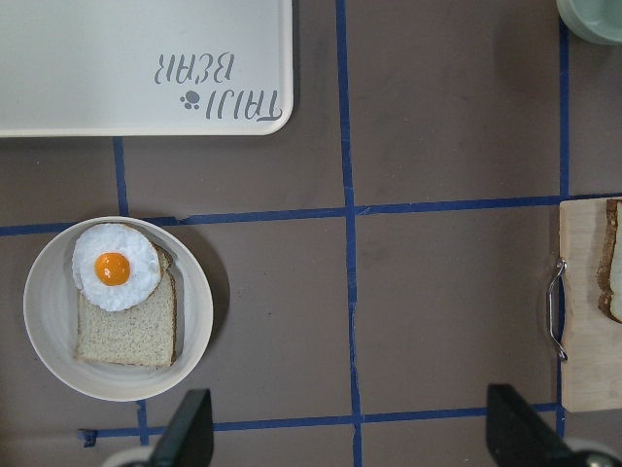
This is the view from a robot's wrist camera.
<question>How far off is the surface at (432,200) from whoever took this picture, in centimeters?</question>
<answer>49.8</answer>
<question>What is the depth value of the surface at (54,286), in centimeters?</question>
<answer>49.1</answer>
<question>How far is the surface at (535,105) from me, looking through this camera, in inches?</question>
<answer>19.3</answer>
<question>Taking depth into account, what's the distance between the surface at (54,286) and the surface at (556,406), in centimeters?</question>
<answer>58.5</answer>
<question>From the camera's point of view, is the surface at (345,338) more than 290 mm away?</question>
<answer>yes</answer>
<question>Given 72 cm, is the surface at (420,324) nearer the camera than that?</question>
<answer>yes</answer>
